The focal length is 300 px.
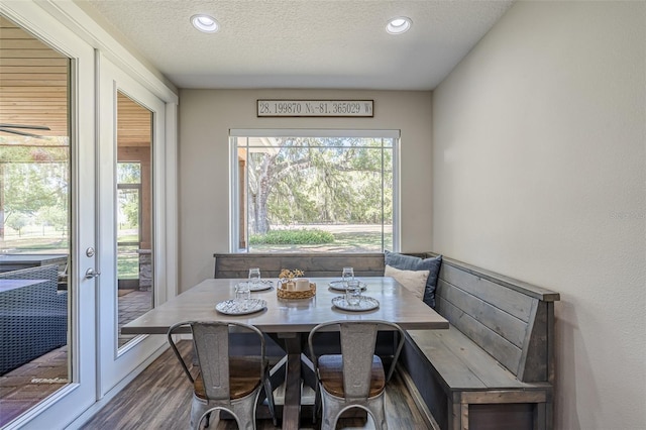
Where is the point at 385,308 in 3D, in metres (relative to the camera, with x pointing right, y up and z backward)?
(0.35, -0.52, -1.70)

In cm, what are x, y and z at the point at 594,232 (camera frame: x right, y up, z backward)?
(120, -8, -135)

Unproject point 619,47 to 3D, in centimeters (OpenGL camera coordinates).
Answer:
(121, 68, -124)

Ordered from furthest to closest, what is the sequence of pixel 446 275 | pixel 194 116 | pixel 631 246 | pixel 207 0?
pixel 194 116
pixel 446 275
pixel 207 0
pixel 631 246

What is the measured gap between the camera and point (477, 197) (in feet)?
7.54

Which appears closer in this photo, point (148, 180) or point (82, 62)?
point (82, 62)

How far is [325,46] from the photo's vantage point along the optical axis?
232 centimetres

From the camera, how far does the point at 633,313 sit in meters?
1.19

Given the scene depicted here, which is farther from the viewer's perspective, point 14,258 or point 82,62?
point 82,62

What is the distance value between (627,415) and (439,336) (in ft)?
3.33

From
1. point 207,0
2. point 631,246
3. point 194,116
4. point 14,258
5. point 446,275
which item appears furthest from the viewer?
point 194,116

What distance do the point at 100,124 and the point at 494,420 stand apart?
2.96 m

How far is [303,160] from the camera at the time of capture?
10.8 feet

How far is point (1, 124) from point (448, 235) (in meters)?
3.08

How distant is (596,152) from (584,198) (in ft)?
0.67

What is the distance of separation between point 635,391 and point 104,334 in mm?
2882

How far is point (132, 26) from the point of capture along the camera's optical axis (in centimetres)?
210

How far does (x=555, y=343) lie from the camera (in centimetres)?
158

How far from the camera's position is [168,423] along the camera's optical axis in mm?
1909

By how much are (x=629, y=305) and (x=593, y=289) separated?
16 cm

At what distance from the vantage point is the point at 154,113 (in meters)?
2.84

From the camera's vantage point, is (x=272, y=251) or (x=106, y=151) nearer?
(x=106, y=151)

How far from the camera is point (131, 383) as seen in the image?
7.77 ft
